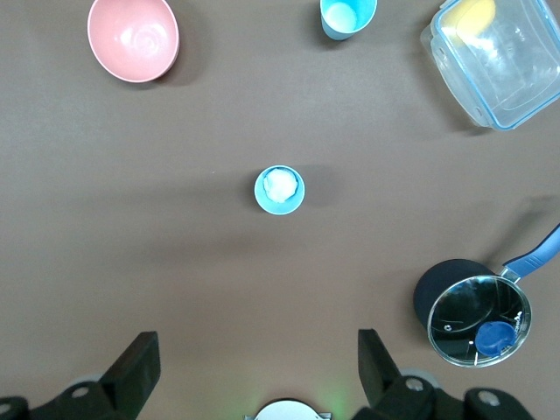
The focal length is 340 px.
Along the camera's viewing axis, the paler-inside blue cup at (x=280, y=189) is 56.8 centimeters out.
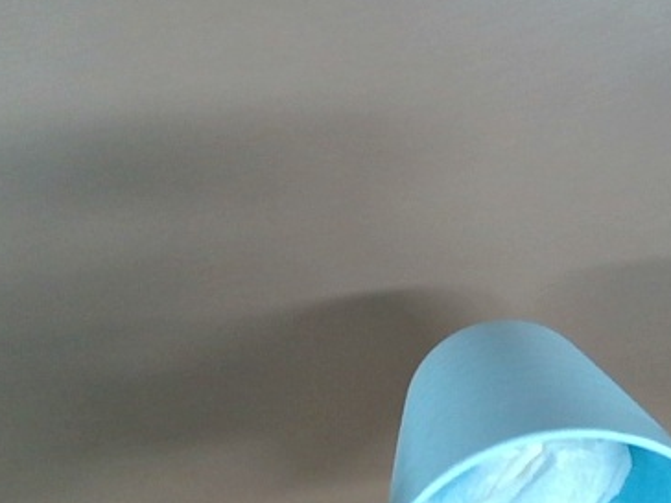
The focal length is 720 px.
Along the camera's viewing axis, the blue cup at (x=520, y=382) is 15.6 centimeters out.
